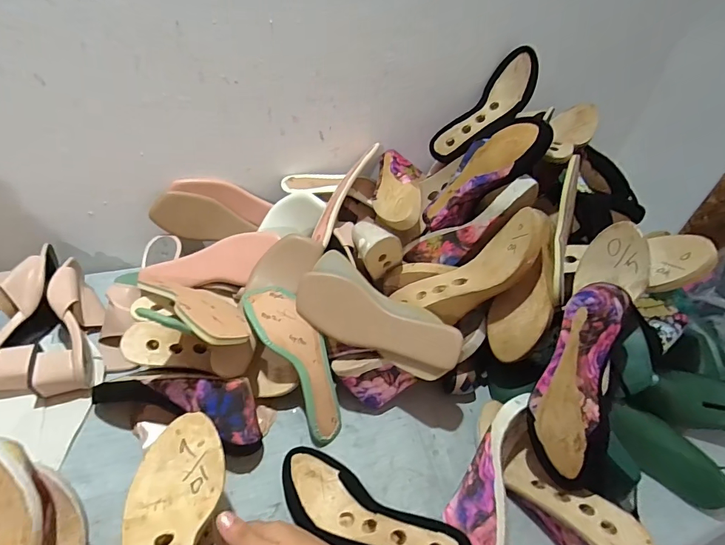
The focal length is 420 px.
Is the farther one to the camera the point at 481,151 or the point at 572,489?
the point at 481,151

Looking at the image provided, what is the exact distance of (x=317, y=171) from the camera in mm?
779

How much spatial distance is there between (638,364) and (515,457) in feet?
0.681

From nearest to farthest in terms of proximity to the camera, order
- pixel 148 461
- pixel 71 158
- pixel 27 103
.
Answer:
pixel 148 461
pixel 27 103
pixel 71 158

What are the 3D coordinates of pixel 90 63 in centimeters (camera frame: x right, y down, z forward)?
(-36.0, -27.6, 55.0)

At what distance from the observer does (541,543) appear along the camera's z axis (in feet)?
1.642

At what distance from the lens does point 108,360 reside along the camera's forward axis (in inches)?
24.27

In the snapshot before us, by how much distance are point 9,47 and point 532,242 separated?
702 mm

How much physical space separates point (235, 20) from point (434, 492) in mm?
690

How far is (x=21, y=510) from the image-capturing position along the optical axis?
0.966 feet

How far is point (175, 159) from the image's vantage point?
679 mm

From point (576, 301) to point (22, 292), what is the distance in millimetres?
754

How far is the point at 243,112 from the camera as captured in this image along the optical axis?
669mm

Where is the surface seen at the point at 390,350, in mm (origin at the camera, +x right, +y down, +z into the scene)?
(38, 106, 564)

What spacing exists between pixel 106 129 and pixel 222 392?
42.4 centimetres

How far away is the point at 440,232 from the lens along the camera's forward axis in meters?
0.658

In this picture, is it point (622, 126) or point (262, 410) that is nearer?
point (262, 410)

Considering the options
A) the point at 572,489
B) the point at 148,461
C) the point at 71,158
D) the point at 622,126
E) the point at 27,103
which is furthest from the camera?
the point at 622,126

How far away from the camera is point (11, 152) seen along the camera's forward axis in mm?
594

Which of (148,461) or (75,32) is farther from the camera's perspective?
(75,32)

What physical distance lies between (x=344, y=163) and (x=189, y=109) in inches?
10.93

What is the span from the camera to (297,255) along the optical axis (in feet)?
2.088

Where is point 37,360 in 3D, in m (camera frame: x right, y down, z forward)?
(-0.431, 0.117, 0.551)
